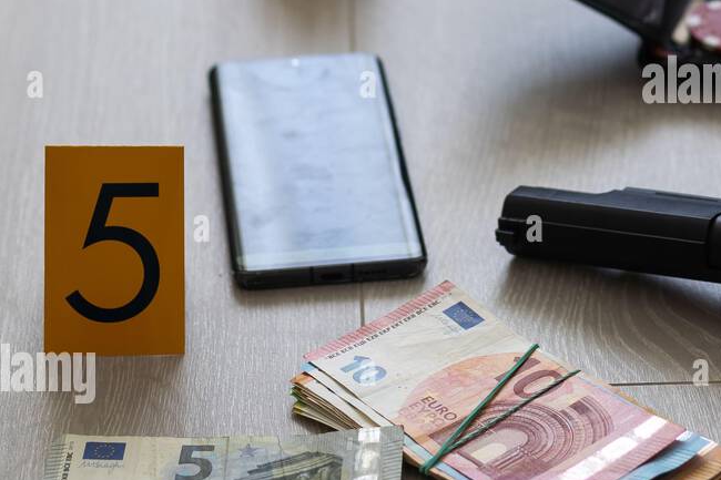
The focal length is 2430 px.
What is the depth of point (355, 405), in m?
0.809
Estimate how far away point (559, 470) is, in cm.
78.6
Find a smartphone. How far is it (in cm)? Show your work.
Location: (313, 172)
Opposite edges: (273, 59), (354, 278)
Span in pixels = √((354 − 273)² + (278 − 59)²) = 233 px
Real span ≈ 8.8 cm
Depth = focal length × real span / span in pixels = 2430 × 8.8 / 233 = 91.8 cm
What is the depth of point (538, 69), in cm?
100.9
